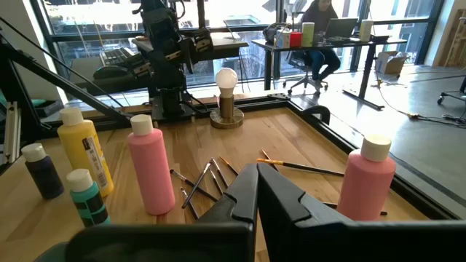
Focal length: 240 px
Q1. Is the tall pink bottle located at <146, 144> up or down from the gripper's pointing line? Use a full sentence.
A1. In the gripper's frame, pointing straight at the tall pink bottle located at <146, 144> requires the gripper to move down.

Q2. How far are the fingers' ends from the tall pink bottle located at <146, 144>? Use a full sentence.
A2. The Euclidean distance from the gripper fingertips to the tall pink bottle located at <146, 144> is 0.250m.

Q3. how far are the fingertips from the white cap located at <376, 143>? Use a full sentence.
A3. From the fingertips, the distance to the white cap located at <376, 143> comes to 0.195m.

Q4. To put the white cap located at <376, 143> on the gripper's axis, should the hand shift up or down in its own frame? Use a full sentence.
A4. To aim directly at the white cap located at <376, 143>, the end effector must shift, in its own frame, down.

